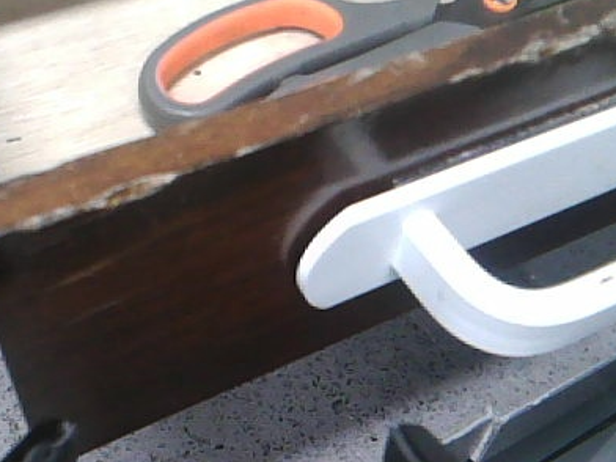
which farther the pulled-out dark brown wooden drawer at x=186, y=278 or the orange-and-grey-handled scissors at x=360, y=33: the orange-and-grey-handled scissors
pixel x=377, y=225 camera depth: 142 millimeters
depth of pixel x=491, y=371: 308 millimeters
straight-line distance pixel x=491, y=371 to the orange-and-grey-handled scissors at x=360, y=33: 138 millimeters
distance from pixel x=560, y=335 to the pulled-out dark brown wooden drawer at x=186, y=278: 67 millimeters
